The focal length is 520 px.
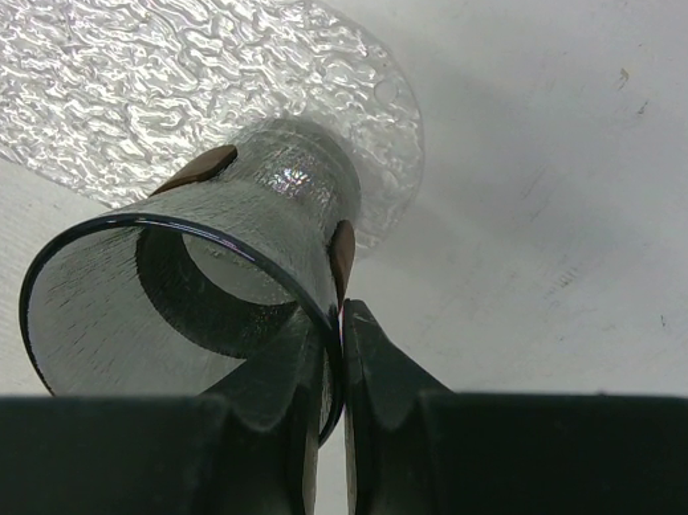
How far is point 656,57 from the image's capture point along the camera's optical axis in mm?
200

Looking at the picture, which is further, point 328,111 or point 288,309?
point 328,111

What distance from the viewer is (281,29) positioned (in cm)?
20.0

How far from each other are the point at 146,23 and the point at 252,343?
0.131 meters

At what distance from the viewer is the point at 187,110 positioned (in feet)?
0.701

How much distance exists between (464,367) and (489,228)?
0.076 meters

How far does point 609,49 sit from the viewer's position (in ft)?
0.653

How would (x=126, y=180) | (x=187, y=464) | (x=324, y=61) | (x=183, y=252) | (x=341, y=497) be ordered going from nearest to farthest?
(x=187, y=464)
(x=183, y=252)
(x=324, y=61)
(x=126, y=180)
(x=341, y=497)

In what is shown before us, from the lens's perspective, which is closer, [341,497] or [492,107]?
[492,107]

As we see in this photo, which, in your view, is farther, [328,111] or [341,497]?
[341,497]

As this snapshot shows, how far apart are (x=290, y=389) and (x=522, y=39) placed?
175 millimetres

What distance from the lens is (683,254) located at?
0.771 feet

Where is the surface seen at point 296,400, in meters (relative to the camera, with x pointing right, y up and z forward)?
(-0.007, -0.021, 0.077)

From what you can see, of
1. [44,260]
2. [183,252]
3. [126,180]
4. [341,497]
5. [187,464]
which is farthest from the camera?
[341,497]

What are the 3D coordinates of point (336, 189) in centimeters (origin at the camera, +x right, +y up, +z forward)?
(-0.3, 2.4, 18.3)

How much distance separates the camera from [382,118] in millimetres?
213

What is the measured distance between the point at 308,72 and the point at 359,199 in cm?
5.6

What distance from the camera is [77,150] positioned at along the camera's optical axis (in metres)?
0.222

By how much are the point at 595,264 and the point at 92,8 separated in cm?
23.9

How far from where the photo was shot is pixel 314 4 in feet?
0.641

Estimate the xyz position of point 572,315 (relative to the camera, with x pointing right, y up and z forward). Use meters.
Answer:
(0.109, -0.028, 0.250)

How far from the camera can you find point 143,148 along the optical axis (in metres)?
0.221

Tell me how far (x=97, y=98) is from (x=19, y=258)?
0.091 metres
